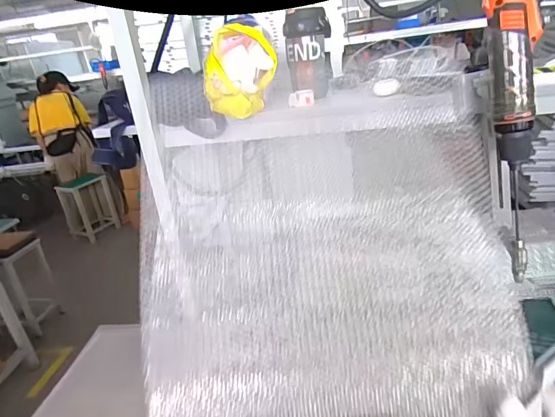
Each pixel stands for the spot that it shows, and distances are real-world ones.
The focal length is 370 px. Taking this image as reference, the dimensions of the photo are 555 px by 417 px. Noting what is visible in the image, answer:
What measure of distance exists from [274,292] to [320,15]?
569 millimetres

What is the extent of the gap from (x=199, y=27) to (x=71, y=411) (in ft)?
2.776

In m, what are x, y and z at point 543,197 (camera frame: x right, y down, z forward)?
(0.749, -0.030, 1.052)

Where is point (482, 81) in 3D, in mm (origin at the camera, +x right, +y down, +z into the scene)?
(222, -137, 404)

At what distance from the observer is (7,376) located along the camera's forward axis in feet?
5.252

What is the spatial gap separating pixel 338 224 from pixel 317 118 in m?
0.265

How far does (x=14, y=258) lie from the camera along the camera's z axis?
72.70 inches

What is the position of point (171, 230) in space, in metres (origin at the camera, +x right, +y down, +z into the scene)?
(-0.215, 0.045, 0.762)

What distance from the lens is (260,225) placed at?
0.875 m

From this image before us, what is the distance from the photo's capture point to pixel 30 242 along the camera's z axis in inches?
75.69

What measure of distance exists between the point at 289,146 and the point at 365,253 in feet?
1.007

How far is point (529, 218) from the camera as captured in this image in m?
0.953

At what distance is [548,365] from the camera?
263 millimetres

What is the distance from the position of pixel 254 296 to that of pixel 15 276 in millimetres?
1580

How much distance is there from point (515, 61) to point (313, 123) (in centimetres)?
58.6

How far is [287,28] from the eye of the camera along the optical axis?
2.243ft

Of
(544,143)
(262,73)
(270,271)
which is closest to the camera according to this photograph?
(262,73)

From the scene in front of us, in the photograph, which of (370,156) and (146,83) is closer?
(146,83)

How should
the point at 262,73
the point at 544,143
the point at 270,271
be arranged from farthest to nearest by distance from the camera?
the point at 544,143, the point at 270,271, the point at 262,73

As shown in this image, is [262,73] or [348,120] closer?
[262,73]

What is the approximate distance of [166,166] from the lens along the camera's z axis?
2.310 feet

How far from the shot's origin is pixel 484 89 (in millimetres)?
401

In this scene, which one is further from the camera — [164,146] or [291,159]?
[291,159]
